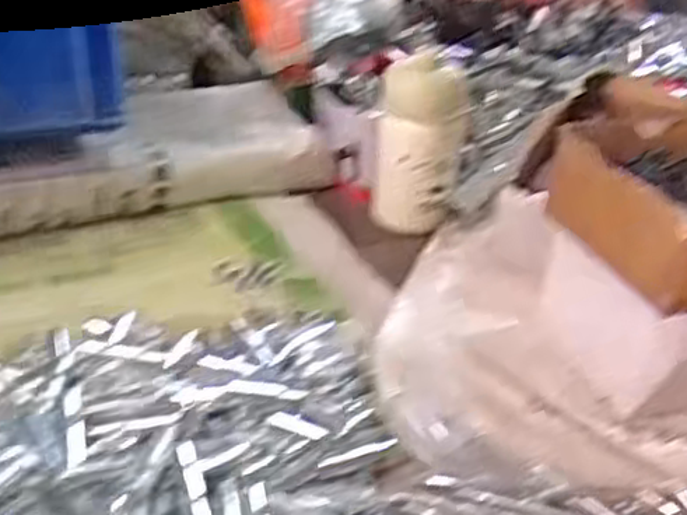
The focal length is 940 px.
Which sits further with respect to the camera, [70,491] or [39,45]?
[39,45]

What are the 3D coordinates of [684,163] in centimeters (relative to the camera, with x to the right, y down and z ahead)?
(23.3, -6.4, 63.3)

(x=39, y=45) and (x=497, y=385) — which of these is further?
(x=39, y=45)

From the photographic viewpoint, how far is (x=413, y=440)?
541mm

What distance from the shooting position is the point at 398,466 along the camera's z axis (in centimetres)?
52.6

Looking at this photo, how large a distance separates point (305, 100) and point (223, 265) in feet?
0.754

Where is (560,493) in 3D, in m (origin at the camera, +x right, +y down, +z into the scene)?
(0.119, 0.130, 0.514)

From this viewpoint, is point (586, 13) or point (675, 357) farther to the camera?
point (586, 13)

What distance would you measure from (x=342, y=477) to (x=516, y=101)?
0.477m

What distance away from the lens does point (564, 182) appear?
585 mm

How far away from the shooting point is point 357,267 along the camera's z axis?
2.409 ft

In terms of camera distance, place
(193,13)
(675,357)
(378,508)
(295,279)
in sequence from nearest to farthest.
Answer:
(378,508) → (675,357) → (295,279) → (193,13)

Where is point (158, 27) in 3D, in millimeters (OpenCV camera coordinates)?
(-215, -269, 1109)

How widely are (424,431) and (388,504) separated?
6.0 cm

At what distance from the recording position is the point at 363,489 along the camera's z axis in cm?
50.8

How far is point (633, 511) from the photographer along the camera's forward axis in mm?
504

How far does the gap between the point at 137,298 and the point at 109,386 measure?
0.571 ft

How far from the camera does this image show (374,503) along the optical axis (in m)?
0.500

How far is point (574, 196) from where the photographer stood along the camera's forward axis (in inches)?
22.50

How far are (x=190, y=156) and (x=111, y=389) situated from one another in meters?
0.315

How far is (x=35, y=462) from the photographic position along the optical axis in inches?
17.34

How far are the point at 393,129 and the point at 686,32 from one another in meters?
0.536

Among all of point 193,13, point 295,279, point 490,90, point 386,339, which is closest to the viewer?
point 386,339
